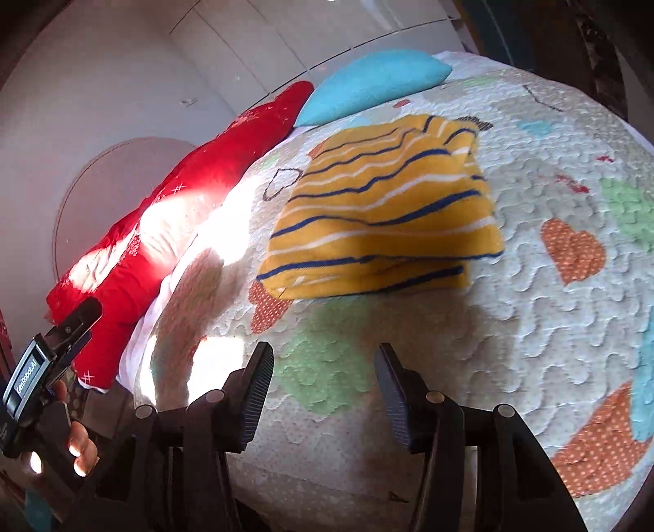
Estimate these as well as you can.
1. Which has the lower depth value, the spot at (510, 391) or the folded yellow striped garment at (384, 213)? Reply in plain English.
Between the spot at (510, 391) and the folded yellow striped garment at (384, 213), the one closer to the camera is the spot at (510, 391).
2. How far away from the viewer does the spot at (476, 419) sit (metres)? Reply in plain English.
The distance from the camera to the spot at (476, 419) is 0.064 metres.
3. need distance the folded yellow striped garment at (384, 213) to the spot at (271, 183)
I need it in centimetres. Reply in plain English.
The 3D distance between the folded yellow striped garment at (384, 213) and the spot at (271, 183) comes to 42.9 centimetres.
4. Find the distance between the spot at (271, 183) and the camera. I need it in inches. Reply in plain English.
The spot at (271, 183) has a depth from the camera of 21.0 inches.
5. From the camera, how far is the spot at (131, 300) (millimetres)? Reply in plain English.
The spot at (131, 300) is at a depth of 480 millimetres.
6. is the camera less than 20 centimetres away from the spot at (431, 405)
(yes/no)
Yes.
